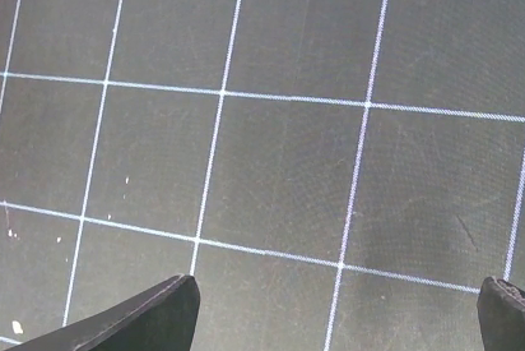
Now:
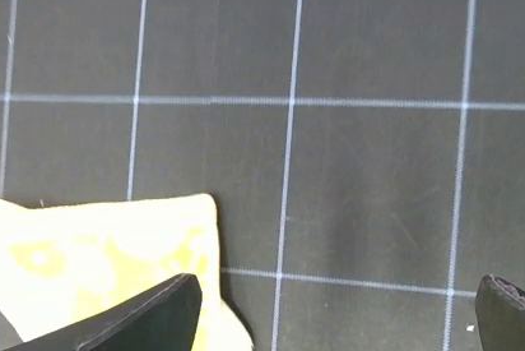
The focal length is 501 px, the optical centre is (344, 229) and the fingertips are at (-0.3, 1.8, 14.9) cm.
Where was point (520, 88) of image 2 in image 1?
out of view
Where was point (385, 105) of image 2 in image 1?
[455, 114]
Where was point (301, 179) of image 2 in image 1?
[369, 177]
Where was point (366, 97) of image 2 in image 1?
[438, 106]
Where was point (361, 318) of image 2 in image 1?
[415, 312]
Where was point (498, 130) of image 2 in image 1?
out of view
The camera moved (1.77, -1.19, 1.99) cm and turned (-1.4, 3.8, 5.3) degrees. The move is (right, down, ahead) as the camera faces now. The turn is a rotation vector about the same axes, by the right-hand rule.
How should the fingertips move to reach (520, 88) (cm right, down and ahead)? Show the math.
Same point in image 1: out of view, so can't triangulate
Depth by eye ≈ 28.1 cm
Right of the camera = (x - centre x) * depth / focal length = (520 - 344) * 28.1 / 501 = 9.9 cm
Down from the camera = (y - centre y) * depth / focal length = (88 - 229) * 28.1 / 501 = -7.9 cm
Offset = (right, down, depth) - fingertips = (9.9, -7.9, 28.1) - (-0.3, 1.8, 14.9) = (10.2, -9.7, 13.2) cm
Between the fingers? no
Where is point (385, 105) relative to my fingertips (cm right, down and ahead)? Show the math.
Same point in image 1: (455, 114)
Lens distortion: small
Corrected for the turn = (455, 114) rotated by (1.4, -3.8, -5.3) degrees = (410, 94)
Disparity in x = 410 - 385 = 25 px
Pixels from centre = 410 - 344 = 66 px
Depth = (focal length * move right - pixels from centre * move ahead) / disparity = (501 * 1.77 - 66 * 1.99) / 25 = (886.77 - 131.34) / 25 = 755.43 / 25 = 30.2 cm
Right of the camera = (x - centre x) * depth / focal length = (385 - 344) * 30.2 / 501 = 2.5 cm
Down from the camera = (y - centre y) * depth / focal length = (105 - 229) * 30.2 / 501 = -7.5 cm
Offset = (right, down, depth) - fingertips = (2.5, -7.5, 30.2) - (-0.3, 1.8, 14.9) = (2.8, -9.3, 15.3) cm
Between the fingers? no
